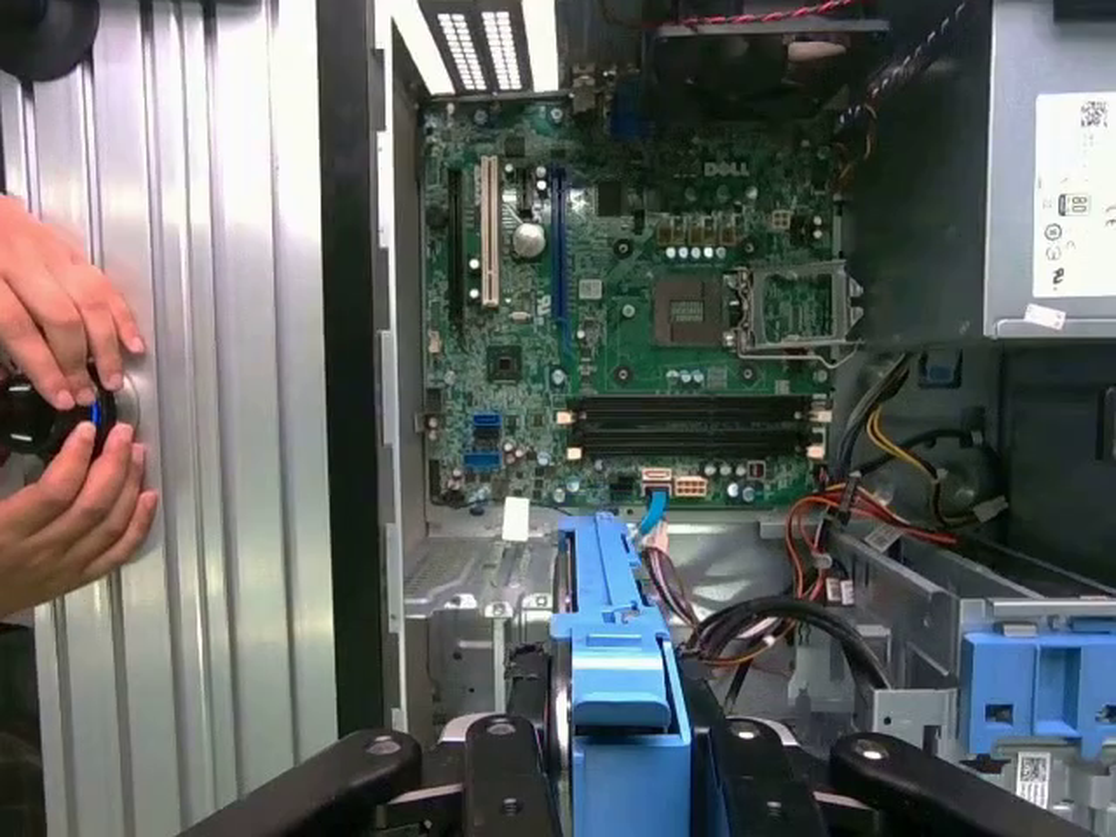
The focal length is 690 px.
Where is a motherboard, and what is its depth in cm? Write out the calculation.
Pixel: (640, 306)
Endpoints: (425, 302), (854, 306)
Apparent size = √((854 - 425)² + (306 - 302)²) = 429 px
Actual size ≈ 24.9 cm
Distance = focal length · actual size / apparent size = 690 · 24.9 / 429 = 40.0 cm
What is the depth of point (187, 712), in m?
0.459
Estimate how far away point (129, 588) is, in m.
0.454
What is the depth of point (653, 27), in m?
0.275
